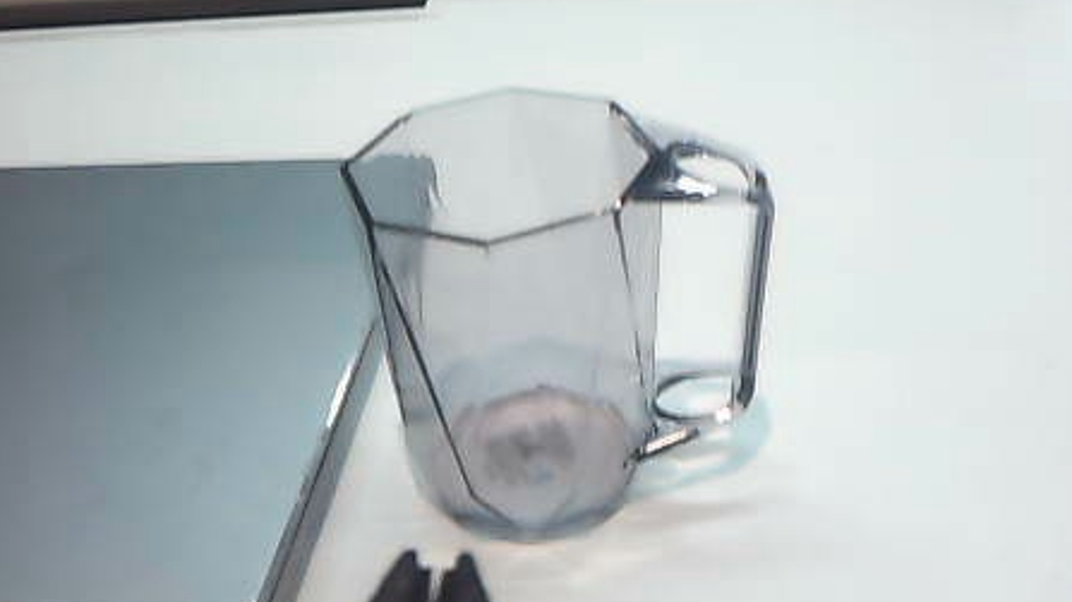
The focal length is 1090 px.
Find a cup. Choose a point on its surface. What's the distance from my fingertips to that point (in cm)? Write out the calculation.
Where the fingertips would meet: pixel (439, 598), depth ≈ 9.6 cm
Cup: pixel (516, 312), depth ≈ 26.1 cm
Ahead = object depth - fingertip depth = 26.1 - 9.6 = 16.5 cm
Right of the fingertips ≈ 0.3 cm
Down from the fingertips ≈ -0.4 cm
Straight-line distance = √(ahead² + right² + down²) = √(16.5² + 0.3² + (-0.4)²) = 16.5 cm
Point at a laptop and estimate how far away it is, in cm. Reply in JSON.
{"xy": [51, 384], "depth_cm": 34.4}
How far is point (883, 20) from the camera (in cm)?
59.4
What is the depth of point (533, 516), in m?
0.30
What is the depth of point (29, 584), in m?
0.28
